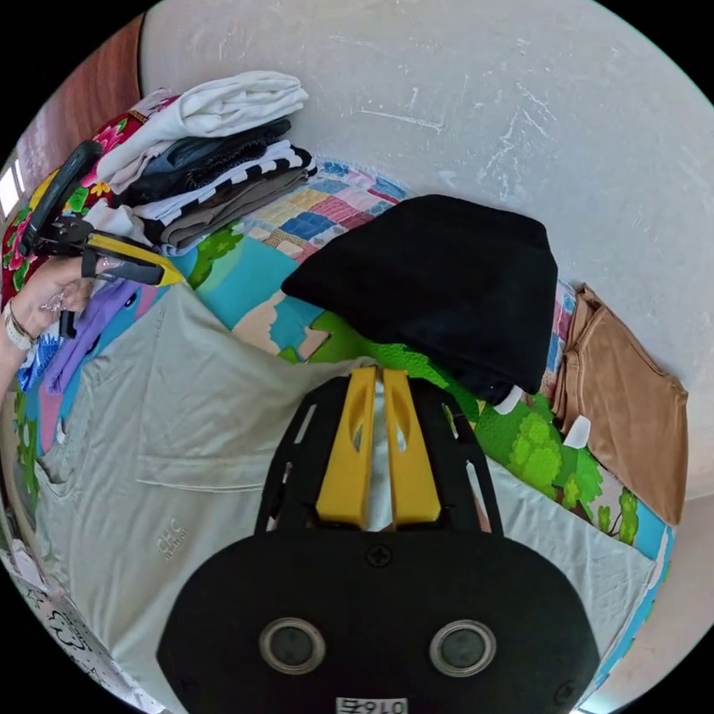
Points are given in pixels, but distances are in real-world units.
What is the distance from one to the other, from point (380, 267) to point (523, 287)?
0.191 meters

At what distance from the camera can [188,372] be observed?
0.925 ft

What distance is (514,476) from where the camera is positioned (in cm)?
23.3

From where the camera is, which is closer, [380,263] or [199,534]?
[199,534]

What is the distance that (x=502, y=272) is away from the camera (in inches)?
10.63

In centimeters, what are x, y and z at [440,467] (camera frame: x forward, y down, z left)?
(6.6, 3.4, -2.5)

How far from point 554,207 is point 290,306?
568 millimetres

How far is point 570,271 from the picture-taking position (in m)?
0.416

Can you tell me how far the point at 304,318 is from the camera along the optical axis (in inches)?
13.23

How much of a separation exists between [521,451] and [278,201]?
687 millimetres

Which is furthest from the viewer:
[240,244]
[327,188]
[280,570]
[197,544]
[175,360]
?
[327,188]

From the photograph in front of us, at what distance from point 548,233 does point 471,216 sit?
0.709 ft

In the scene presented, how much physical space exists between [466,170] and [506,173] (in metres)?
0.091

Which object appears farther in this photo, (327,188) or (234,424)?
(327,188)

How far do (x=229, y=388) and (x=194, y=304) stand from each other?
0.158m

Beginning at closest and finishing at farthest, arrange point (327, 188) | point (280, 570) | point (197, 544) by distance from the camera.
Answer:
point (280, 570)
point (197, 544)
point (327, 188)

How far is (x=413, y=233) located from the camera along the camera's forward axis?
0.351 m

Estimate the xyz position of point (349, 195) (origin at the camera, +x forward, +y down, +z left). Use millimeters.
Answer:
(522, -398, 26)

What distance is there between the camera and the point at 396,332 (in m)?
0.246

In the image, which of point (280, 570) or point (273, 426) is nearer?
point (280, 570)

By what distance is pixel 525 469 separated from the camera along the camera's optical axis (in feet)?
0.778

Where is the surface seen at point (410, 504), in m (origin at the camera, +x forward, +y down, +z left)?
(0.057, 0.041, -0.014)

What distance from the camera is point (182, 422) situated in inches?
9.87
